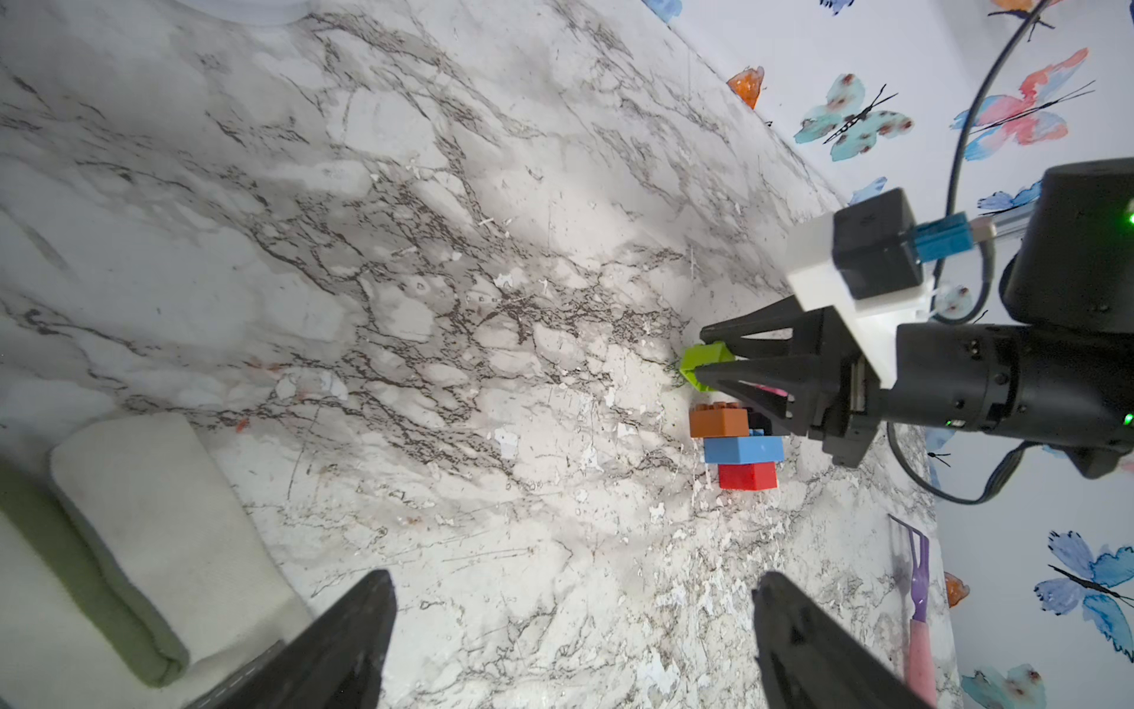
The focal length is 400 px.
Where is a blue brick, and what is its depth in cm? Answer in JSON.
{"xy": [753, 449], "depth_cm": 30.5}
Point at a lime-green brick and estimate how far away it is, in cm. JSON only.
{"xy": [714, 353], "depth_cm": 25.9}
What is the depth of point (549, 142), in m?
0.281
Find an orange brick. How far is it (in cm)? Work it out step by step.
Location: (722, 419)
Edge pixels: (689, 421), (747, 419)
Apparent size = sqrt((747 - 689)^2 + (421 - 419)^2) = 58 px
True size ≈ 4.2 cm
Depth = focal length * true size / apparent size = 400 * 4.2 / 58 = 29.0 cm
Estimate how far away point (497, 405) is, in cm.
22.6
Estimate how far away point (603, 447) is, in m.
0.264
